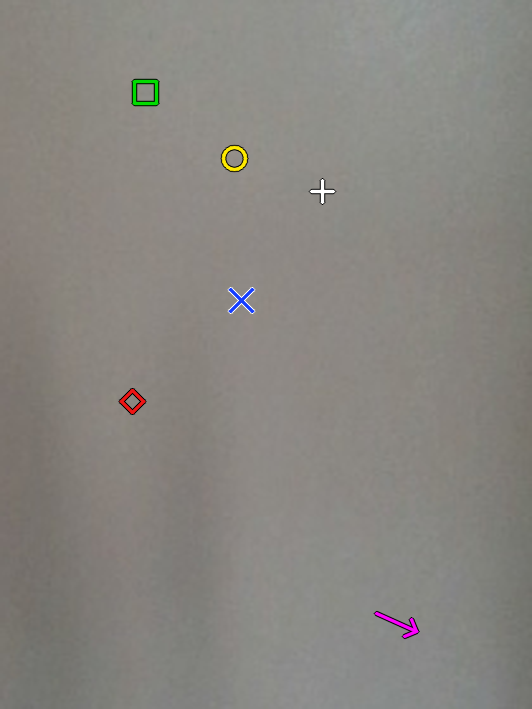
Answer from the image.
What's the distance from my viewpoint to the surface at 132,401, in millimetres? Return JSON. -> {"value_mm": 508}
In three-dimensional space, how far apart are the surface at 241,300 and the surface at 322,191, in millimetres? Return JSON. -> {"value_mm": 66}
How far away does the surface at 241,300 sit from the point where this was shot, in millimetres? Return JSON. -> {"value_mm": 498}
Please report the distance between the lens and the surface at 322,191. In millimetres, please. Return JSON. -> {"value_mm": 488}
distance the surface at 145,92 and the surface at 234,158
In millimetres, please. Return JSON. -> {"value_mm": 55}
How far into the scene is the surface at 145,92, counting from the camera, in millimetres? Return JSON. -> {"value_mm": 486}
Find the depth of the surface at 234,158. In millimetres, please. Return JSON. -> {"value_mm": 489}
